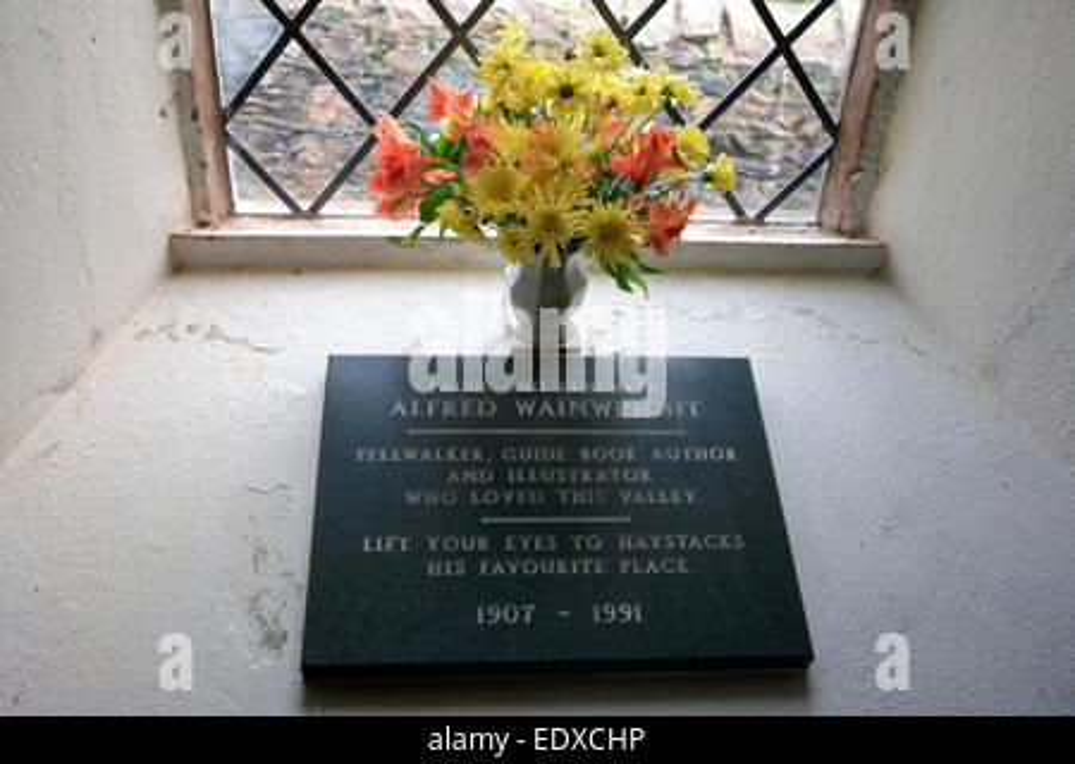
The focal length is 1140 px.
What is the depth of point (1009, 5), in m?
1.10
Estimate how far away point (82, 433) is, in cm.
105.9
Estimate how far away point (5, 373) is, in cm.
100.5
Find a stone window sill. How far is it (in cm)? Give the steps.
Position in the image: (469, 256)
Edges: (173, 242), (885, 251)
Apparent size = sqrt((885 - 173)^2 + (251 - 242)^2) = 712 px
True size: about 79.2 cm
Depth = focal length * true size / apparent size = 1140 * 79.2 / 712 = 126.8 cm
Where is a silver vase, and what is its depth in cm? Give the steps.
Position in the image: (545, 294)
Edges: (517, 340), (576, 254)
Apparent size = sqrt((576 - 517)^2 + (340 - 254)^2) = 104 px
True size: about 10.2 cm
Depth = focal length * true size / apparent size = 1140 * 10.2 / 104 = 111.8 cm
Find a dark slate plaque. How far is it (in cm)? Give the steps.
Position in the image: (548, 528)
Edges: (314, 524), (787, 538)
Apparent size = sqrt((787 - 314)^2 + (538 - 524)^2) = 473 px
True size: about 41.5 cm
Depth = focal length * true size / apparent size = 1140 * 41.5 / 473 = 100.0 cm
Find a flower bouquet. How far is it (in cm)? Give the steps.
Position in the image: (550, 158)
Edges: (373, 153), (732, 168)
Apparent size = sqrt((732 - 373)^2 + (168 - 153)^2) = 359 px
True size: about 31.6 cm
Depth = focal length * true size / apparent size = 1140 * 31.6 / 359 = 100.3 cm
